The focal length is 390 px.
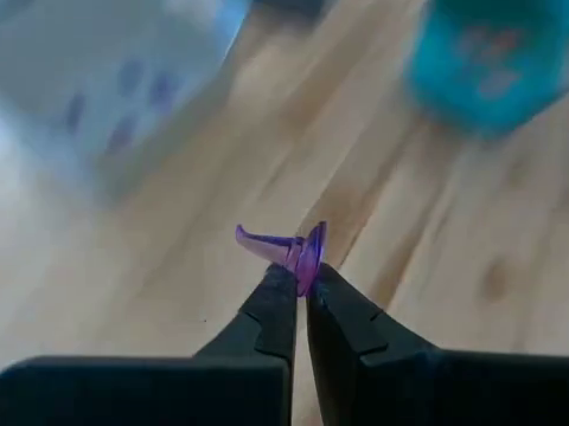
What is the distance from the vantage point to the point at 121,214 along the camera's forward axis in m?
0.283

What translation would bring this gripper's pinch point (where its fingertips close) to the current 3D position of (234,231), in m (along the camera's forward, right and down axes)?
(0.180, -0.043, -0.006)

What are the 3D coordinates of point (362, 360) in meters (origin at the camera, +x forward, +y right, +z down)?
(0.059, 0.012, 0.023)

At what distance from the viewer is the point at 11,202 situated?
0.274 metres

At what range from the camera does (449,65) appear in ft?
1.167

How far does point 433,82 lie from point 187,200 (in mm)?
255

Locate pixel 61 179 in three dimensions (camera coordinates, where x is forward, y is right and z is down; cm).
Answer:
(28.9, -17.4, -2.6)

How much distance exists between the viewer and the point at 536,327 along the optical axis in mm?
288

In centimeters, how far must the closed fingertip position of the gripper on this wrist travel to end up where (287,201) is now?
19.9

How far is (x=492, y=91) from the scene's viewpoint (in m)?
0.349

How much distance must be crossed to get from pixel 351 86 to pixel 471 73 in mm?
105

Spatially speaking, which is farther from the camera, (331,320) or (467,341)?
(467,341)

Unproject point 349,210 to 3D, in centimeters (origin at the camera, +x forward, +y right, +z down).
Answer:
(31.0, 5.1, -0.2)

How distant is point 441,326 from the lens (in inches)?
10.96

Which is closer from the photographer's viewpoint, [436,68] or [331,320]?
[331,320]

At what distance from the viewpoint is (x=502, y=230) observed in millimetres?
321

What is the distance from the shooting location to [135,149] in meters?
0.272

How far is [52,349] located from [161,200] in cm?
12.4

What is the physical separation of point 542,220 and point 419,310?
0.472 feet

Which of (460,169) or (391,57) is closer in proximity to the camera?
(460,169)

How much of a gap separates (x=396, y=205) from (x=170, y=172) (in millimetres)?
185

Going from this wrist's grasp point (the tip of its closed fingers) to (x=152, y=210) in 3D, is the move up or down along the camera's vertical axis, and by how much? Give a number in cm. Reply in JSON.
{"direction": "up", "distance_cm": 2.2}

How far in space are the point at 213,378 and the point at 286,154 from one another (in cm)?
29.9

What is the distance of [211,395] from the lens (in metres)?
0.035

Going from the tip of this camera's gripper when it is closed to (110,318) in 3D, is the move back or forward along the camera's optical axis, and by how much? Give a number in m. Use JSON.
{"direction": "forward", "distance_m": 0.140}

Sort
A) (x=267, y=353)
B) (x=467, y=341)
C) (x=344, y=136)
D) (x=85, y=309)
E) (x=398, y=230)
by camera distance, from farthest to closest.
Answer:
(x=344, y=136) → (x=398, y=230) → (x=467, y=341) → (x=85, y=309) → (x=267, y=353)

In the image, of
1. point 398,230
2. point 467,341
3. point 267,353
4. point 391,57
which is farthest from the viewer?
point 391,57
